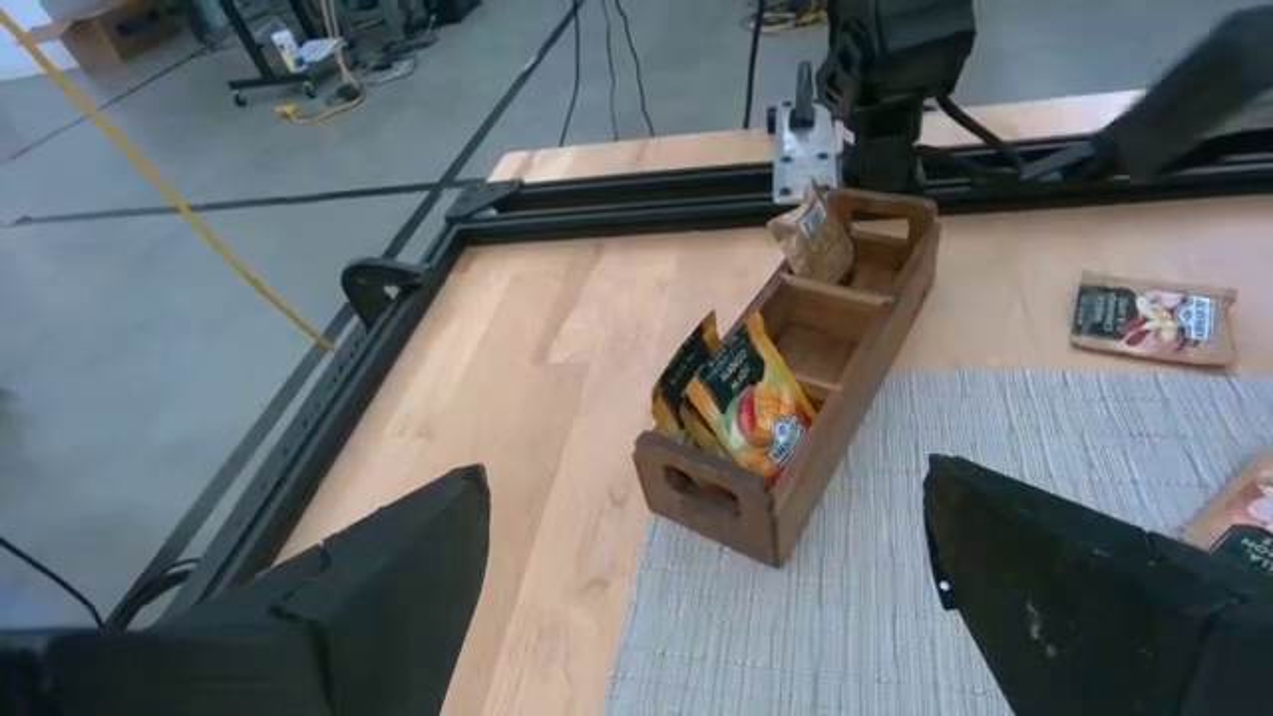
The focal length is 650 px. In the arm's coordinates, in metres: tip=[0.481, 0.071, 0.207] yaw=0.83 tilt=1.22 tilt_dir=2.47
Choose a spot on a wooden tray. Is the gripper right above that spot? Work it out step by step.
Wooden tray: at (796, 450)
Spot straight below the gripper: below the image
Error right in the image ~ 0.036 m
Error up in the image ~ 0.134 m
Image right, in the arm's axes = (cos(yaw), sin(yaw)) = (cos(0.83), sin(0.83)) = (0.675, 0.738)
Image up, in the arm's axes = (-sin(yaw), cos(yaw)) = (-0.738, 0.675)
Move = error right * image right + error up * image up = 0.036 * (0.675, 0.738) + 0.134 * (-0.738, 0.675) = (-0.075, 0.117) m
Target = tip + move = (0.481, 0.071) + (-0.075, 0.117) = (0.406, 0.188) m
Distance to move = sqrt((-0.075)**2 + 0.117**2) = 0.139 m
Lined up (within 0.02 m)? 0.139 >= 0.02, so no
